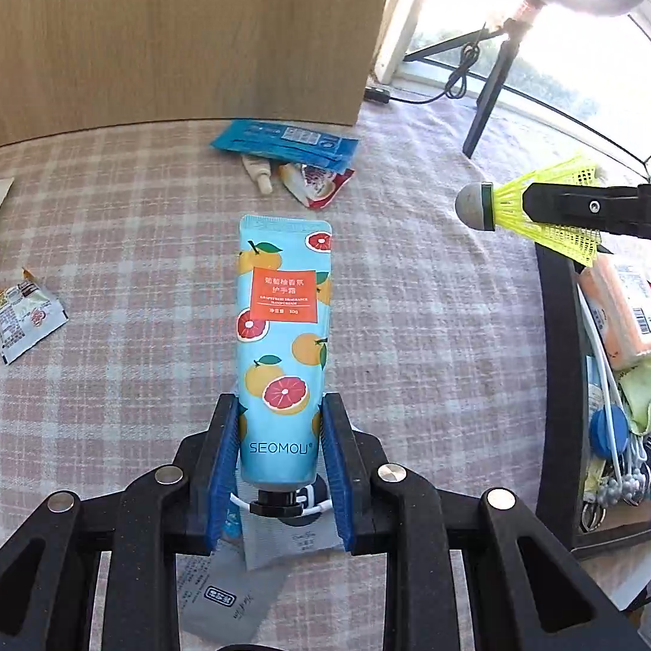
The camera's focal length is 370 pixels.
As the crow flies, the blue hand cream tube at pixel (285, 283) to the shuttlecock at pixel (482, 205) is 12.6 cm.
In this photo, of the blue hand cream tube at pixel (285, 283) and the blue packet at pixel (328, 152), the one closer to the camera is the blue hand cream tube.
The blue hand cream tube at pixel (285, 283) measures 2.8 cm across.
